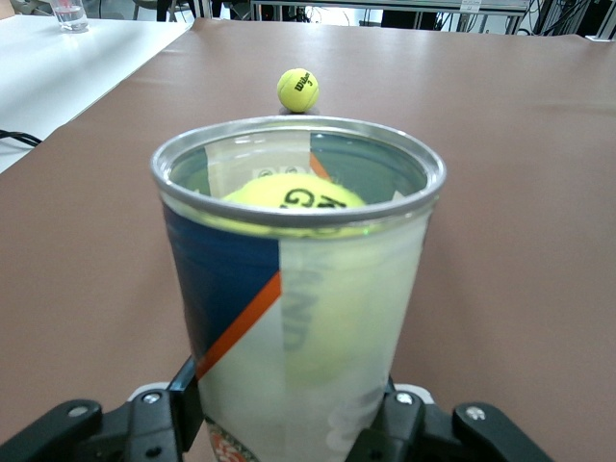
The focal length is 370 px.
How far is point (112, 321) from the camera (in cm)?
30.6
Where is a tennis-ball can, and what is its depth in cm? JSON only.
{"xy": [295, 293], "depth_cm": 8.4}
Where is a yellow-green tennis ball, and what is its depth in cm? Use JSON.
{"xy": [298, 86], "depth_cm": 58.2}
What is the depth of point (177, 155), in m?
0.106
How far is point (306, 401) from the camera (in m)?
0.102
